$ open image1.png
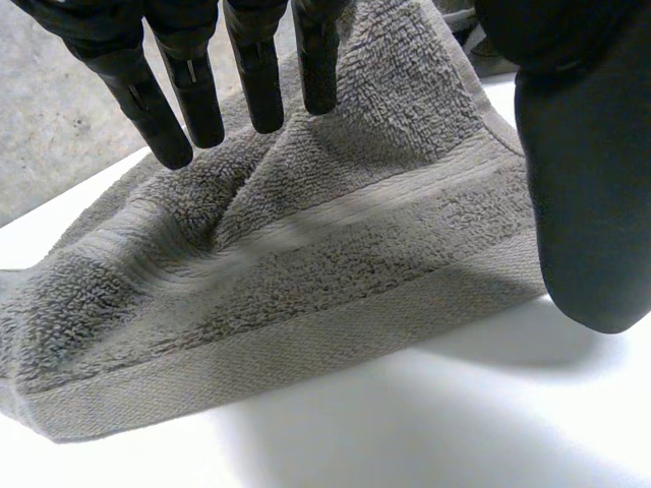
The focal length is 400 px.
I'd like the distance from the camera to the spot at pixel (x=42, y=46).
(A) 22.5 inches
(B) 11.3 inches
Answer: A
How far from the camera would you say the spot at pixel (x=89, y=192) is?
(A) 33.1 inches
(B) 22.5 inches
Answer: B
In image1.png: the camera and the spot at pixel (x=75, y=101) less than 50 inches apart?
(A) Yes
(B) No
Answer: A
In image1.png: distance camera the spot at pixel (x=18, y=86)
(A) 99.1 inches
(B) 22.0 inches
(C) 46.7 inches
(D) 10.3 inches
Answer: B
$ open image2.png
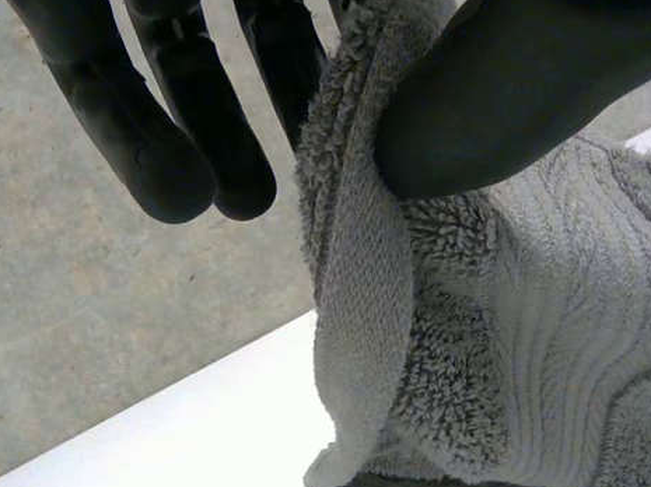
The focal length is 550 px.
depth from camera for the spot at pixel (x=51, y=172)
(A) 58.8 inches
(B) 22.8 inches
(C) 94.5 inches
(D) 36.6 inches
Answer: B
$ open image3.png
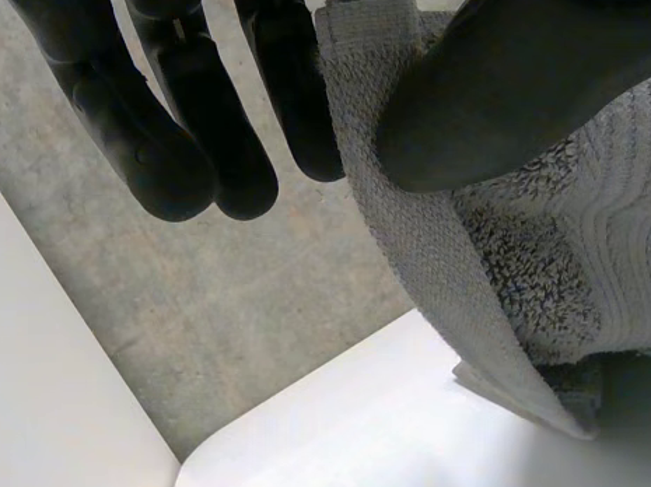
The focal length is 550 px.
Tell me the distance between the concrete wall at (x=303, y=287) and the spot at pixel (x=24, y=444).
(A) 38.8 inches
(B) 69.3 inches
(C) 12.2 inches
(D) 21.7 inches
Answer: C
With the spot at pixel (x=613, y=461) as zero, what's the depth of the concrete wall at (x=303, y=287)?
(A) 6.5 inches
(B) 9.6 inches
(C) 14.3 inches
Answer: C
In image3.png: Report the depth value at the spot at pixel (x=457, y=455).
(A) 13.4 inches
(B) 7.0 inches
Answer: A
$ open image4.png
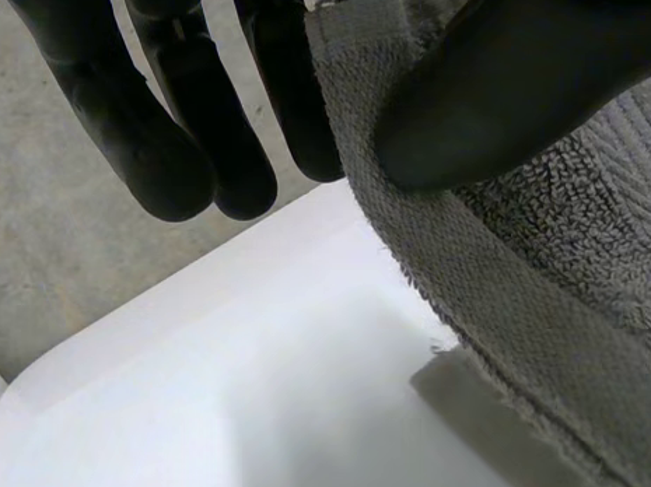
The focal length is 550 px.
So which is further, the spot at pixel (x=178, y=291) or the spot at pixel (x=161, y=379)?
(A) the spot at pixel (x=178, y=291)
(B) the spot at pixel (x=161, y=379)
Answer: A
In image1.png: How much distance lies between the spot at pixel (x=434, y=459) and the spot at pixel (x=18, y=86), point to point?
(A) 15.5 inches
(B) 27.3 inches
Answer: B
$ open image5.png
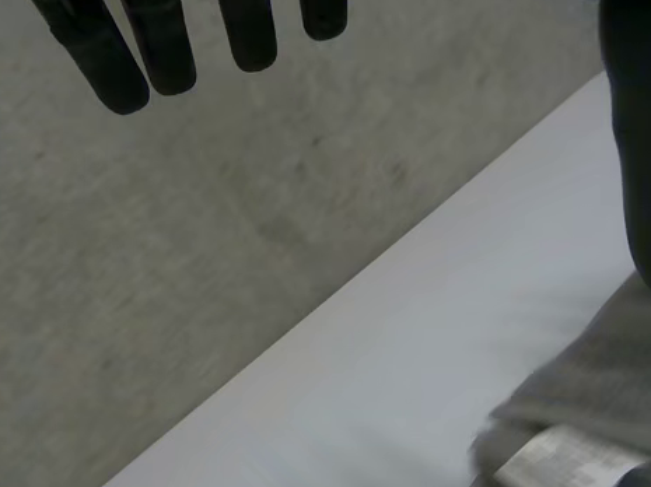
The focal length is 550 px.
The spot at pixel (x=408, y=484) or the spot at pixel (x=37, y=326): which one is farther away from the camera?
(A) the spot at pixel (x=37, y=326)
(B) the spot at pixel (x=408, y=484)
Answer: A
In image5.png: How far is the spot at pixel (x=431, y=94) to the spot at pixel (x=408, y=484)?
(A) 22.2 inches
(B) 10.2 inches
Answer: A
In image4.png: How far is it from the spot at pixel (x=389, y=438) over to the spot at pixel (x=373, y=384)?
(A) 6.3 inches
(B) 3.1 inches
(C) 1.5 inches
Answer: C
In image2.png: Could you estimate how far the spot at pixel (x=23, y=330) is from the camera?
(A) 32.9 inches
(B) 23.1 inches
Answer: B
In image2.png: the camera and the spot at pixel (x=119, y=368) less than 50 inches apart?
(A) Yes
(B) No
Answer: A
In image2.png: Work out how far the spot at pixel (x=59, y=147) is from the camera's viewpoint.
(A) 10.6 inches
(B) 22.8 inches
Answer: B
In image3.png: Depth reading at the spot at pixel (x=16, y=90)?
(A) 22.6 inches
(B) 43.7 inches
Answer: A
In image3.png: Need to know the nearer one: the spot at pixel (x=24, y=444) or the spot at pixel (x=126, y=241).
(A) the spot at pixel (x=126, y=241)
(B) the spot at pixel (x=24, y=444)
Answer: B
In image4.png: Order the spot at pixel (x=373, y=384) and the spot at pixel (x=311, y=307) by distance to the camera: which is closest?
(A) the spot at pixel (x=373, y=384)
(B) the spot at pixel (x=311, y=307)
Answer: A
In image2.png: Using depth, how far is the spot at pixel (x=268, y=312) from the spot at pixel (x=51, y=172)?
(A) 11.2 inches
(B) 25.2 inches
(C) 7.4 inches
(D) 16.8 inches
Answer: A
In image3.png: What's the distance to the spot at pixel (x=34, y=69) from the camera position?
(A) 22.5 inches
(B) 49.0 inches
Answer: A
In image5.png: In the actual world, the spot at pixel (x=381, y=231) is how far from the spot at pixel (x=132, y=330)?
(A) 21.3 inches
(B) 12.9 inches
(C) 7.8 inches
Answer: B
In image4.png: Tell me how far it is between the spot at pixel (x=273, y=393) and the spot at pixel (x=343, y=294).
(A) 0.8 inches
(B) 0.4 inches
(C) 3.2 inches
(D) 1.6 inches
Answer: C
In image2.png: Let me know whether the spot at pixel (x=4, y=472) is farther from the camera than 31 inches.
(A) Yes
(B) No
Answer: B
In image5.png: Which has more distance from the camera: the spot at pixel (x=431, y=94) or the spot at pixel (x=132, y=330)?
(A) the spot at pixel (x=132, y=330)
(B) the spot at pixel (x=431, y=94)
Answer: B
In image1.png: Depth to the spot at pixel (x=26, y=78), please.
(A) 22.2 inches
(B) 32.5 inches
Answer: A
